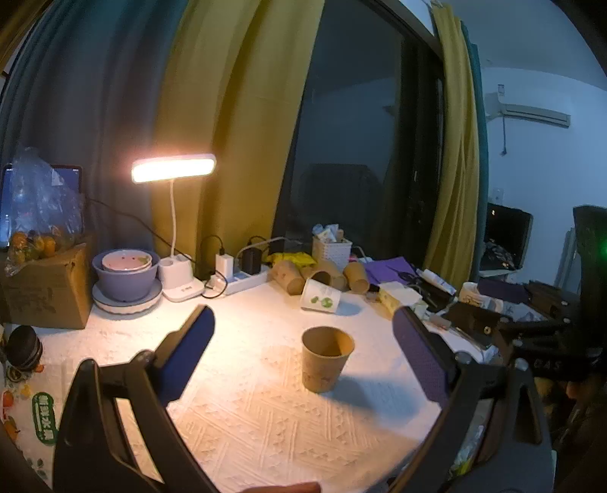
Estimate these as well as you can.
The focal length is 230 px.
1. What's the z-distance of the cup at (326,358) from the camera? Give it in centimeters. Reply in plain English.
That's 25.8 cm.
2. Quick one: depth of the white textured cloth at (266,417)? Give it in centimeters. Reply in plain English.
Estimated at 23.1 cm.
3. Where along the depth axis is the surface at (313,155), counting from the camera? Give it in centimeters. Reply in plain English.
The depth is 76.5 cm.
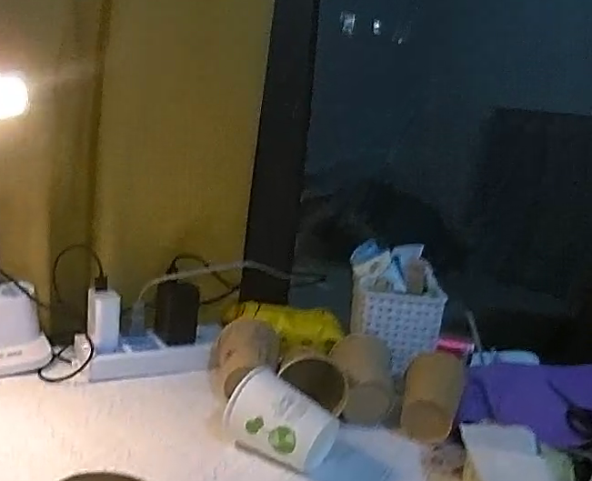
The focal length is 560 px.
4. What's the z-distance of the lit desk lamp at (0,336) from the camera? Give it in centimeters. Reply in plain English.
That's 55.8 cm.
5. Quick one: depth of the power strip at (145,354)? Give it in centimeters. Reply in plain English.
Estimated at 58.4 cm.
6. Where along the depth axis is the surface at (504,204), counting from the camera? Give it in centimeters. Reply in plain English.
The depth is 85.1 cm.
